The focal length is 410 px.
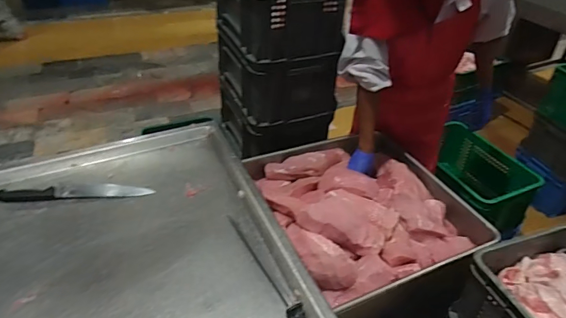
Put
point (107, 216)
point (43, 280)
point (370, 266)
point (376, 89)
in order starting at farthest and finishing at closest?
point (376, 89) > point (370, 266) > point (107, 216) > point (43, 280)

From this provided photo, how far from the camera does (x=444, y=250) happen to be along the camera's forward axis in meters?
1.18

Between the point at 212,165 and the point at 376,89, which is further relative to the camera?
the point at 376,89

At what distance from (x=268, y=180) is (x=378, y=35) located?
0.59 m

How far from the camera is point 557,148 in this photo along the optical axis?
6.757 ft

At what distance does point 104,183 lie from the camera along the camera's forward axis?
106.6 centimetres

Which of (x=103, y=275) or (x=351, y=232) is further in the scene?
(x=351, y=232)

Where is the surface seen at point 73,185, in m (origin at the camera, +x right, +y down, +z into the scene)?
(-0.532, 0.067, 1.047)

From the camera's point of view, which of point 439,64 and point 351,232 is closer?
point 351,232

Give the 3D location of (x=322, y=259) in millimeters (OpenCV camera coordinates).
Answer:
(101, 252, 1032)

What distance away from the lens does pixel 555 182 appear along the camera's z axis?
2089 mm

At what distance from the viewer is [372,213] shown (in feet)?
3.91

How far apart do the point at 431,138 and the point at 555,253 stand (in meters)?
0.57

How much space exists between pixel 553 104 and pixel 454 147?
519 millimetres

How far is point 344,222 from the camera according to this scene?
3.612 ft

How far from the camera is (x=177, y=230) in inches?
37.27

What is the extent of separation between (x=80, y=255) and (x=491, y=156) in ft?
5.62

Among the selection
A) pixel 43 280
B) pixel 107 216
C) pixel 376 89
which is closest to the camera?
pixel 43 280

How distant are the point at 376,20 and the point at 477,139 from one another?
3.312 ft

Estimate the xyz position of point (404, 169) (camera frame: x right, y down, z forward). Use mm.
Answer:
(413, 35, 1386)

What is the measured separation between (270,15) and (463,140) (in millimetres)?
1221

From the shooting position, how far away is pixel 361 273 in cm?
108.5

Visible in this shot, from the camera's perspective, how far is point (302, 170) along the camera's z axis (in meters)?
1.38
